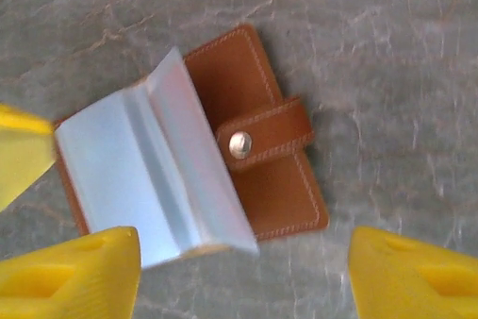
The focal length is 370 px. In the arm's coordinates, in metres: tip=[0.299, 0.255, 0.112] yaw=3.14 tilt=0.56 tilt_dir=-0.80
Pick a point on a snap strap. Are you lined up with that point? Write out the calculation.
Snap strap: pixel (263, 135)
Going straight down, the gripper lands at: (321, 165)
Error right in the picture ≈ -0.019 m
Error up in the picture ≈ 0.018 m
Picture right, in the arm's axes = (cos(yaw), sin(yaw)) = (cos(3.14), sin(3.14)) = (-1.000, 0.002)
Picture up, in the arm's axes = (-sin(yaw), cos(yaw)) = (-0.002, -1.000)
Move = error right × picture right + error up × picture up = -0.019 × (-1.000, 0.002) + 0.018 × (-0.002, -1.000) = (0.019, -0.018) m
Target = tip + move = (0.299, 0.255) + (0.019, -0.018) = (0.318, 0.237) m
Length of the move = √(0.019² + (-0.018)²) = 0.026 m
Lined up (within 0.02 m)? 0.026 ≥ 0.02, so no
